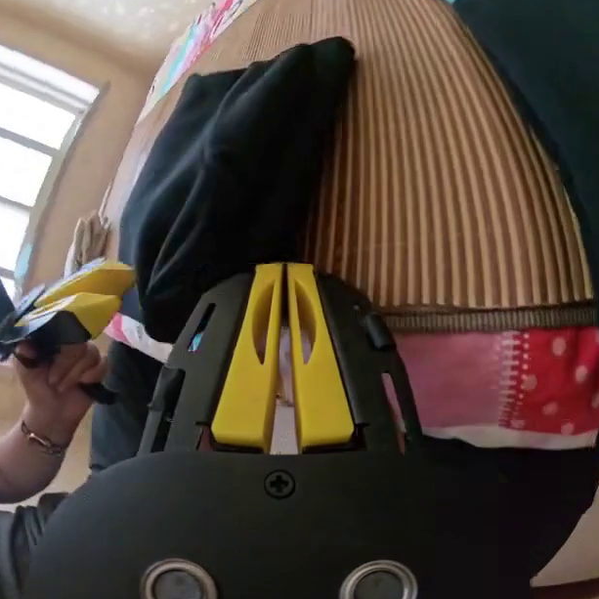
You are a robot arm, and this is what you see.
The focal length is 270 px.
how far away is point column 61, row 211 from the camera in this shot
Give it in inches.
51.9

Which object has the greater depth, point column 360, row 160 or point column 136, row 417?
point column 136, row 417

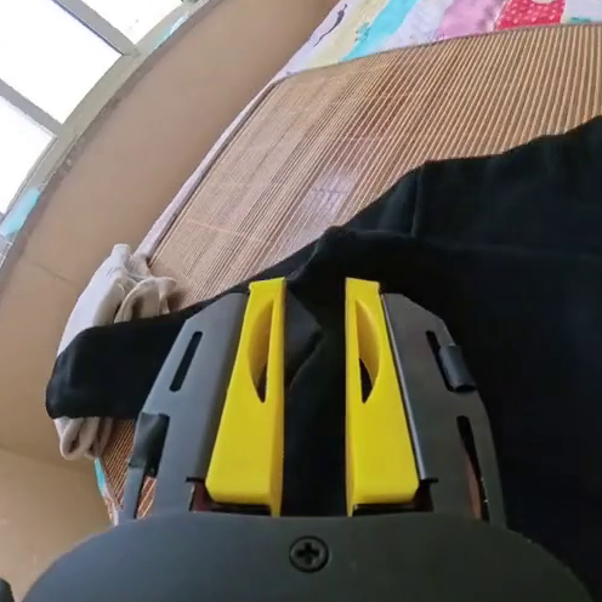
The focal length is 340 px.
how far away is point column 174, row 179 from the camera in this shot
Give it in inches.
50.1

Which object has the greater depth, point column 117, row 312 or point column 49, row 85?
point column 49, row 85

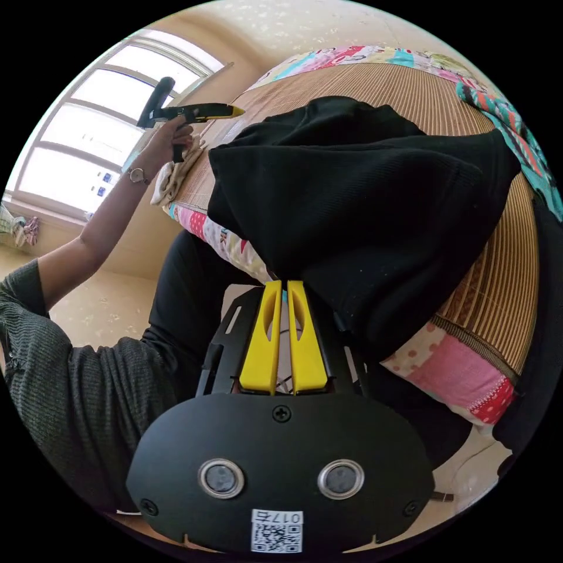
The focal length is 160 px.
how far away is point column 165, row 295 from the camera in this shot
Give it in inches.
13.5

Which object has the greater depth, point column 158, row 323 or point column 181, row 198?
point column 181, row 198

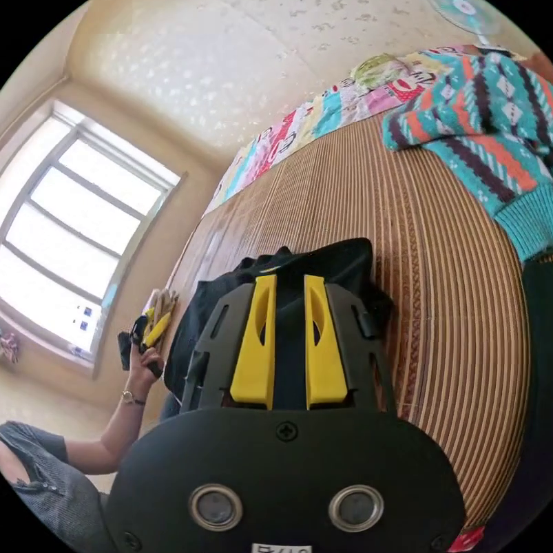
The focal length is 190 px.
how far away is point column 172, row 155 from the camera in this shot
Give it in inches.
69.9

Which object has the greater depth, point column 456, row 341 or point column 149, row 150?
point column 149, row 150

